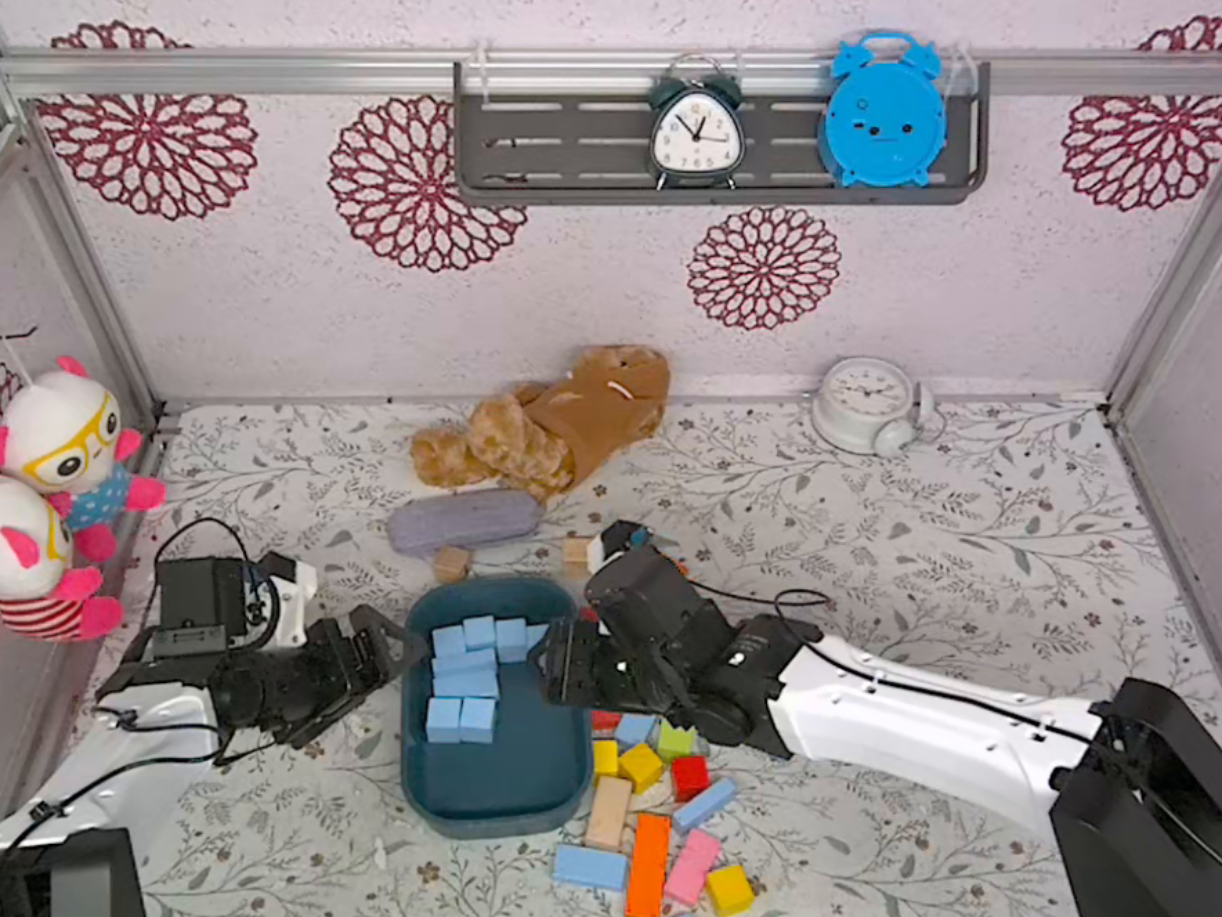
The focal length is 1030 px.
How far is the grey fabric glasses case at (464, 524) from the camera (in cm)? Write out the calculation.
Edge pixels: (389, 524), (538, 524)
True span ~ 16.2 cm
Span in pixels = 538 - 389 = 149 px
Distance from the camera = focal length * true span / span in pixels = 1030 * 16.2 / 149 = 112.0 cm
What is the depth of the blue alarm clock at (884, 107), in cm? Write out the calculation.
Edge pixels: (821, 107), (946, 107)
True span ~ 10.9 cm
Span in pixels = 946 - 821 = 125 px
Distance from the camera = focal length * true span / span in pixels = 1030 * 10.9 / 125 = 89.8 cm
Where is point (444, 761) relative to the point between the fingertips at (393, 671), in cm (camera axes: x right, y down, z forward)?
3.9, 8.9, 4.3
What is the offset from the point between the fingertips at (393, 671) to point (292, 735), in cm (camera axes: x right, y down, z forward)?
-6.6, 3.8, -7.7
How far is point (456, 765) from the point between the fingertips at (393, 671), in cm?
11.3
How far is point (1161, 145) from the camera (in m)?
1.034
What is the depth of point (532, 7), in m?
0.919
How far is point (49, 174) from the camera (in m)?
1.014
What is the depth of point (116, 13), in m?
0.920
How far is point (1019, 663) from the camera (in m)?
1.016
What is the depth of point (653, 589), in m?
0.662
